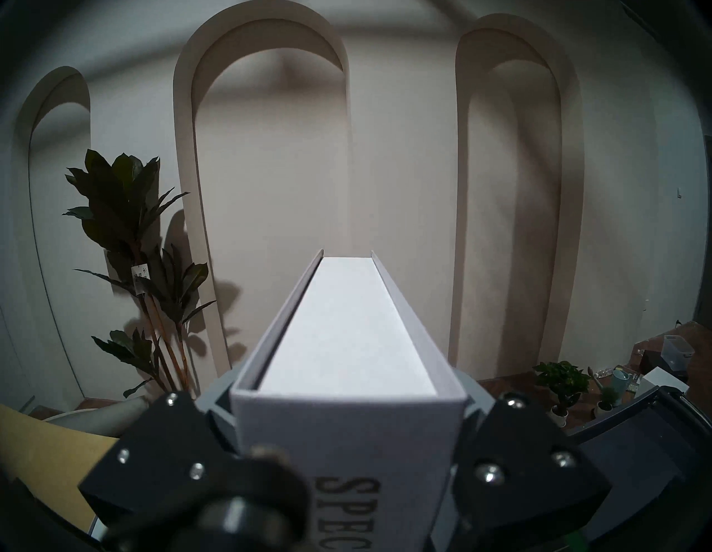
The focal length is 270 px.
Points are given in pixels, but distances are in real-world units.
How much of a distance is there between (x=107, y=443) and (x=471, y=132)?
1.919 metres

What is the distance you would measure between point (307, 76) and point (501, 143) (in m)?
1.104

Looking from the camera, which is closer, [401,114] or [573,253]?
[401,114]

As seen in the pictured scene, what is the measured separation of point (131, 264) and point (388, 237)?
45.56 inches

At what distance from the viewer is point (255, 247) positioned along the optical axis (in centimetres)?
145.5

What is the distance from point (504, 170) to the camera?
1448mm

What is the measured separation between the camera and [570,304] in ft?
4.829

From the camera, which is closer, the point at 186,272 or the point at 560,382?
the point at 186,272

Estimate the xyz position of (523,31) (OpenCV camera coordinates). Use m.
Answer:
(0.965, -1.352, 1.164)

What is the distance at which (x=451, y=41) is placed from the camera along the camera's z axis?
1.086m

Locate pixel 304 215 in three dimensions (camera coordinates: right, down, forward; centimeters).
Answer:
(-24.1, -31.3, 142.7)

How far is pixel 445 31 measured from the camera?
1.072 m

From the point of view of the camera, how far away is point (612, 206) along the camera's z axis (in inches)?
53.02

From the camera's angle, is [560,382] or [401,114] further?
[560,382]

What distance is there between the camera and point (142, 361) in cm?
110.6

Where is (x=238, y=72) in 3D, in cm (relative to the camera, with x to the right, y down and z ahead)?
(-56.3, -101.6, 121.1)

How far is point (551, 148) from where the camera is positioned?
1431 millimetres

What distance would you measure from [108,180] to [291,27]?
1.127 m

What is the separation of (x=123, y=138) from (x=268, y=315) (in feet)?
3.821

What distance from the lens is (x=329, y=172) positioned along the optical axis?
4.515 feet

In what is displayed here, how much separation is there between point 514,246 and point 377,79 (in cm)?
120.4
